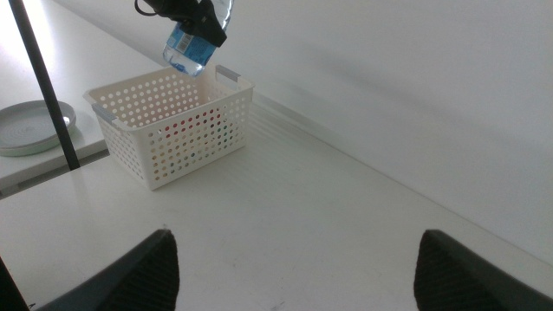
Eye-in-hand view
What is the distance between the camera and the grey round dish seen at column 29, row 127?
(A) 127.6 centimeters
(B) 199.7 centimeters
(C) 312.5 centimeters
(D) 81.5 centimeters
D
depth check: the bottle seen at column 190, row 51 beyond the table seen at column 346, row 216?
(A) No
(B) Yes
A
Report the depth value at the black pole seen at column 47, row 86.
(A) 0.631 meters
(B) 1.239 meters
A
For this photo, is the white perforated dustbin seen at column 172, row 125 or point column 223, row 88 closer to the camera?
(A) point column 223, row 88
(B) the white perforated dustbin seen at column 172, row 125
B
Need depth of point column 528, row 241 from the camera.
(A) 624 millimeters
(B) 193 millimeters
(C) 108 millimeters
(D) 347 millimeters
A
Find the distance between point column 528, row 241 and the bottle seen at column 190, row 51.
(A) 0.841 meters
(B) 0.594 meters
B
